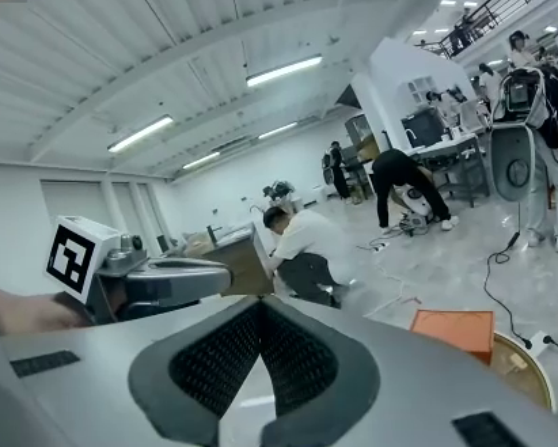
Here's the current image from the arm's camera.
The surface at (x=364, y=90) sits 381.5 centimeters from the camera.
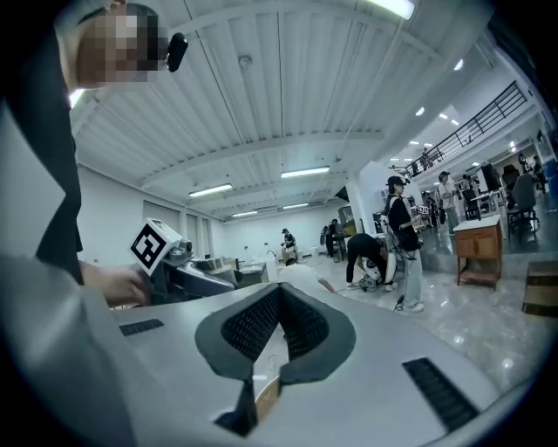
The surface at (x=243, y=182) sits 373.5 centimeters from the camera.
